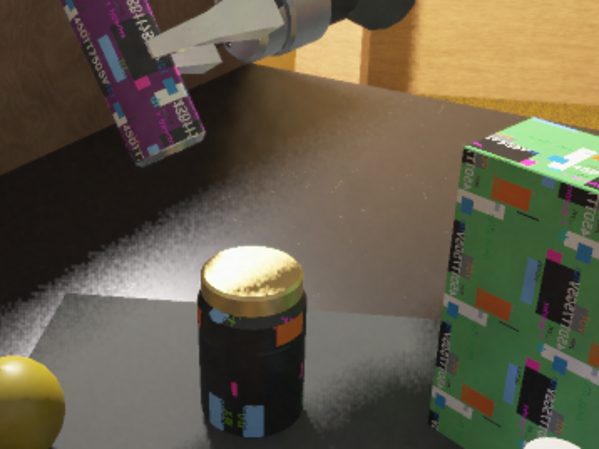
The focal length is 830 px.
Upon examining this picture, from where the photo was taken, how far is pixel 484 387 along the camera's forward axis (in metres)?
0.506

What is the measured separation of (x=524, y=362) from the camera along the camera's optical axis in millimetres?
478

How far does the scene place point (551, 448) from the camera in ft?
1.306

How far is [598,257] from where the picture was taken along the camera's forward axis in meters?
0.423

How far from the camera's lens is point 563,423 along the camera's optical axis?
47.2 centimetres

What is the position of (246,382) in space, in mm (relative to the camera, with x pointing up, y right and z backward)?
(-97, -32, -506)

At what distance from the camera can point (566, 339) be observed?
1.484 ft

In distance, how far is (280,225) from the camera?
793 mm

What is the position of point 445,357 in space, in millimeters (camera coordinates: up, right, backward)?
(-82, 89, -521)

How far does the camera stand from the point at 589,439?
0.462 metres

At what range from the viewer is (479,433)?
52.1 centimetres
